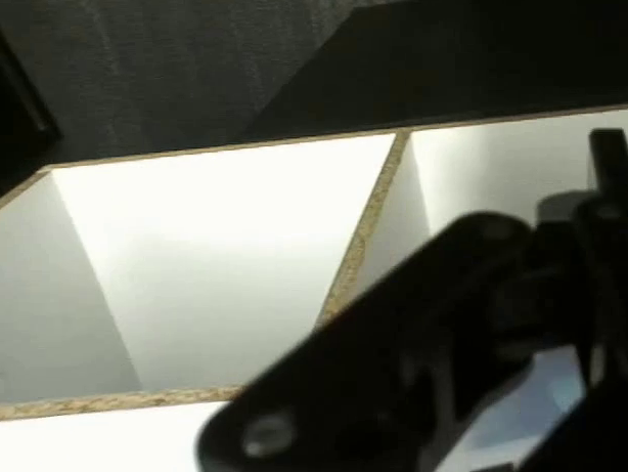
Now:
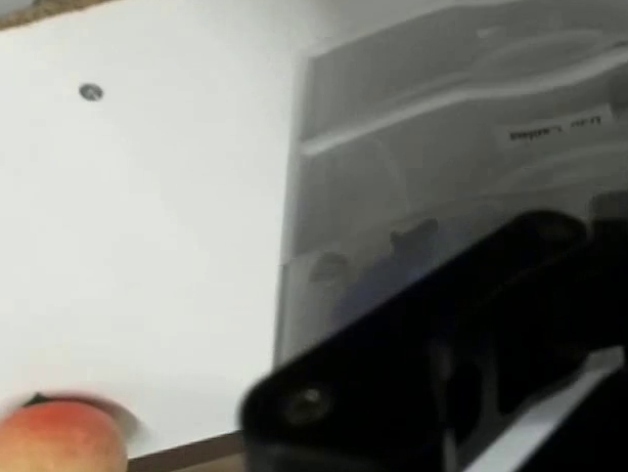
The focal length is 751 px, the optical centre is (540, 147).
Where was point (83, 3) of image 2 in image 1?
hidden
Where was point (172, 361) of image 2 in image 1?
out of view
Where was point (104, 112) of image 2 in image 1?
hidden
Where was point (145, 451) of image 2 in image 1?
out of view
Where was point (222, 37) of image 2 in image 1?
hidden
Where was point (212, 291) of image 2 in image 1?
out of view
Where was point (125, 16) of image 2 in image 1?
hidden
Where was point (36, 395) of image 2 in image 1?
out of view
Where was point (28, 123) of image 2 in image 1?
hidden
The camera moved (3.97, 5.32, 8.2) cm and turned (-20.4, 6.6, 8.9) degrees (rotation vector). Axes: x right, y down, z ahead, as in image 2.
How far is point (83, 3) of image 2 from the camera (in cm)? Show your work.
Same point in image 1: hidden, so can't triangulate
Estimated depth ≈ 26.1 cm
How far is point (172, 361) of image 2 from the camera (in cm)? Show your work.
Same point in image 1: out of view, so can't triangulate
Estimated depth ≈ 40.7 cm
